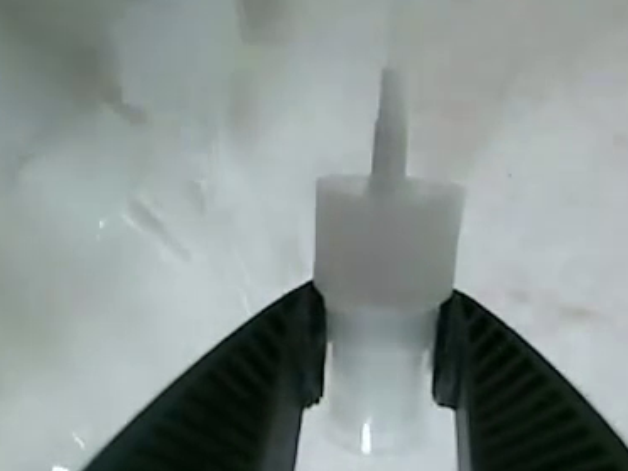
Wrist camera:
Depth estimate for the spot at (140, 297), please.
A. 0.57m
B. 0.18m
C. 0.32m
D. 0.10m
B
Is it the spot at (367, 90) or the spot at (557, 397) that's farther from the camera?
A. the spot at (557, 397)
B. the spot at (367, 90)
B
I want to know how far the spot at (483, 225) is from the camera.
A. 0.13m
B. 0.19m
B
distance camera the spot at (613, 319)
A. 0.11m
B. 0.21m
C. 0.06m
B
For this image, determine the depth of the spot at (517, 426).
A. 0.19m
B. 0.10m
B
